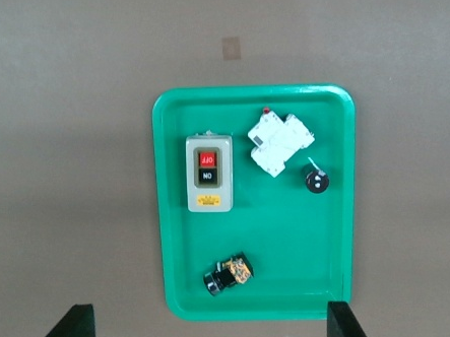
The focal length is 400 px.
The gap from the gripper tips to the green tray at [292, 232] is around 41.8 cm.
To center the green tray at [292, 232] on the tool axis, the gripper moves 8.8 cm to the right and 7.7 cm down.
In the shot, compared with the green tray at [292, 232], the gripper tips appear lower.
